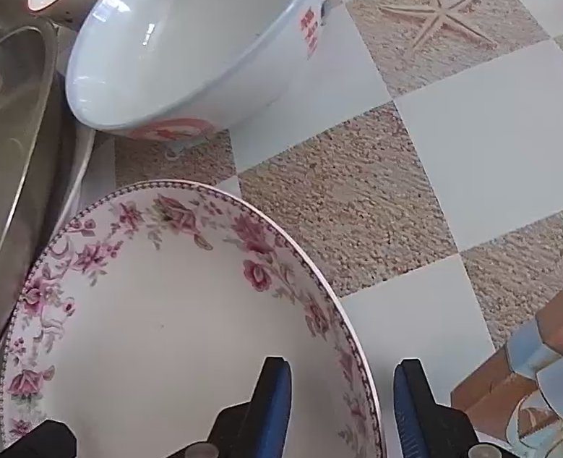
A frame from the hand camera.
more distant: pixel column 199, row 419 or pixel column 480, row 436 - Pixel column 199, row 419.
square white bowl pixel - Not in the image.
chequered tablecloth (x, y) - column 546, row 120
true distance the floral-rimmed plate at column 157, row 322 to pixel column 561, row 456 - 15 cm.
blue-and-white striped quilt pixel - Blue-and-white striped quilt not visible.
